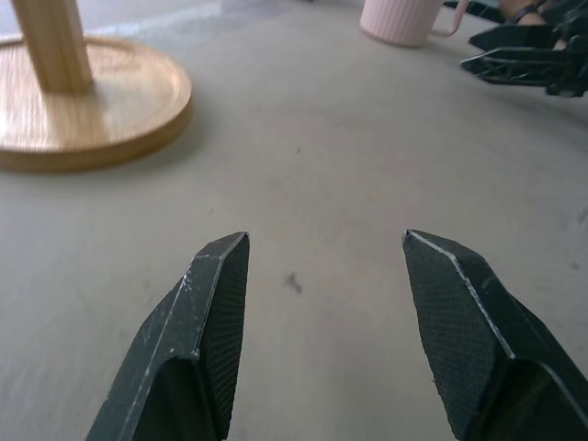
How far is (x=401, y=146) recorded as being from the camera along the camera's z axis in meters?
0.242

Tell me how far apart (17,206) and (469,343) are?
172 mm

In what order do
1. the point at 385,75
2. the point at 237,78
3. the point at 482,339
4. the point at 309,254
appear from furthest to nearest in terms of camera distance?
the point at 385,75
the point at 237,78
the point at 309,254
the point at 482,339

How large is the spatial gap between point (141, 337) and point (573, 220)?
0.252 metres

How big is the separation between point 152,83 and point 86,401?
0.185 meters

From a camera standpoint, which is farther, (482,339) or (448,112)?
(448,112)

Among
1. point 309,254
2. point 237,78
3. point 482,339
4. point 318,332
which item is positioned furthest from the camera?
point 237,78

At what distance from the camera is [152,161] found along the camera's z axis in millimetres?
186

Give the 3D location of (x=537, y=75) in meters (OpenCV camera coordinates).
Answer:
(0.209, -0.125, 0.306)

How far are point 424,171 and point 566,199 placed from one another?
3.88 inches

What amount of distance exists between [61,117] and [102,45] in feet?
0.324

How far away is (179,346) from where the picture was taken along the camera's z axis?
6.0cm

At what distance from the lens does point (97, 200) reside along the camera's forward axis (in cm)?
16.0

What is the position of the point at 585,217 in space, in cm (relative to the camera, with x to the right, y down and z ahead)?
(18.2, -0.3, 22.4)

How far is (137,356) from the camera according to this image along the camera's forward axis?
0.195 ft

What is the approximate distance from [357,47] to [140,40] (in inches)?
8.40

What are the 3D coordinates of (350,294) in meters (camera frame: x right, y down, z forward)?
(0.023, 0.030, 0.149)

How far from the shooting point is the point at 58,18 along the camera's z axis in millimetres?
184

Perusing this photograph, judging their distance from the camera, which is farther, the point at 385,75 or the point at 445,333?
the point at 385,75

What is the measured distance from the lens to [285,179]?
195 mm

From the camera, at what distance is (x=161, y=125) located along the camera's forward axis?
0.631 ft

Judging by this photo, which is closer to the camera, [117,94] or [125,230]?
[125,230]

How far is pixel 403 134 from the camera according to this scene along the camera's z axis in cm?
25.5
